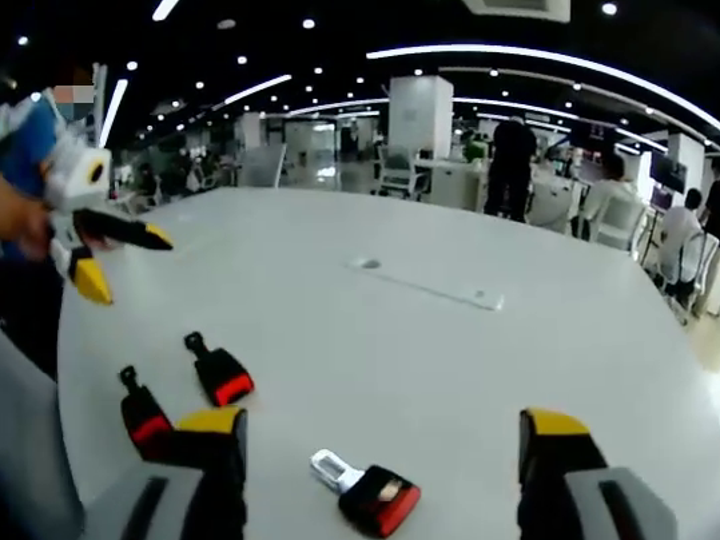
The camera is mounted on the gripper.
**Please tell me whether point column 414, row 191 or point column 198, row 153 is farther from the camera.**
point column 198, row 153

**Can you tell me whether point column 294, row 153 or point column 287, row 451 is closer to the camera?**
point column 287, row 451

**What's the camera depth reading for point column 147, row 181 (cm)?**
386

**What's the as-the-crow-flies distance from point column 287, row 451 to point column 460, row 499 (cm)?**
16

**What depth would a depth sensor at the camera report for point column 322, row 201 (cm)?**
112

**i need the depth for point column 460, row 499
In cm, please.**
16

